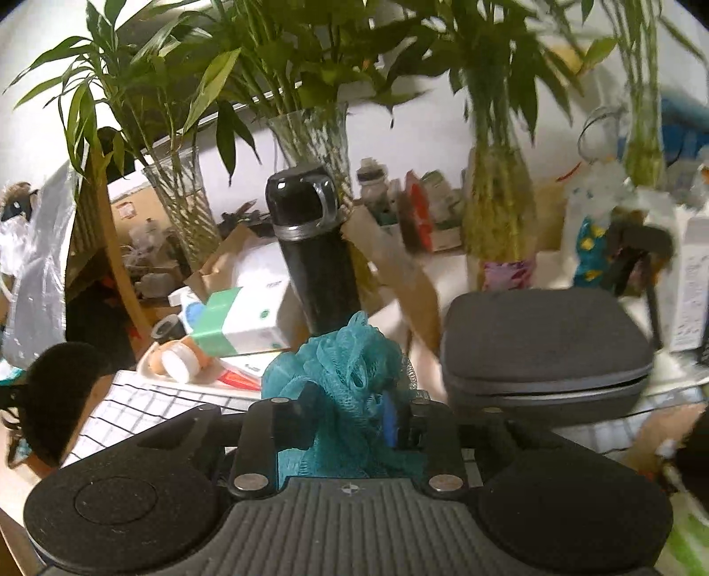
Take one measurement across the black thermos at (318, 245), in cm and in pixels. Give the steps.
True size ≈ 5.8 cm
Edge pixels: (282, 256), (344, 238)
Size in the image = √((344 - 282)² + (256 - 238)²) = 65 px
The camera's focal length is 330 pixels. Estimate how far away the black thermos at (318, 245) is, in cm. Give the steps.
Depth = focal length × true size / size in the image = 330 × 5.8 / 65 = 29.4 cm
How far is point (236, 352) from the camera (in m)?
0.399
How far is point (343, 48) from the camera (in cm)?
30.5
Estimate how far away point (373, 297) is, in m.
0.478
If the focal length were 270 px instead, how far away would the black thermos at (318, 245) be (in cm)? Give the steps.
Depth = focal length × true size / size in the image = 270 × 5.8 / 65 = 24.1 cm
